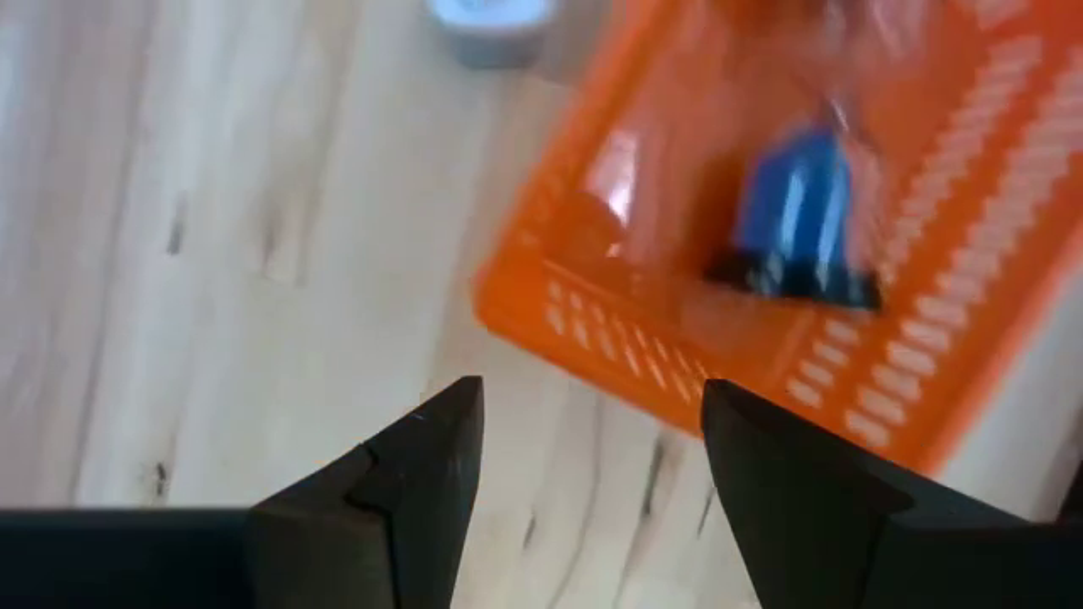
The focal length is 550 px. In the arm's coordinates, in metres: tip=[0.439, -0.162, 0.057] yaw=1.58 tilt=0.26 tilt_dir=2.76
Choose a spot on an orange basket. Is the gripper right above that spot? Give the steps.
Orange basket: at (889, 374)
Spot straight below the gripper: (555, 343)
Offset right in the image: about 0.082 m
Offset up in the image: about -0.003 m
Image right, in the arm's axes = (cos(yaw), sin(yaw)) = (cos(1.58), sin(1.58)) = (-0.009, 1.000)
Image up, in the arm's axes = (-sin(yaw), cos(yaw)) = (-1.000, -0.009)
Move = offset right * image right + offset up * image up = 0.082 * (-0.009, 1.000) + (-0.003) * (-1.000, -0.009) = (0.002, 0.082) m
Goal = tip + move = (0.439, -0.162) + (0.002, 0.082) = (0.441, -0.080) m
Length of the move = sqrt(0.002^2 + 0.082^2) = 0.082 m
Lined up (within 0.02 m)? 0.082 >= 0.02, so no
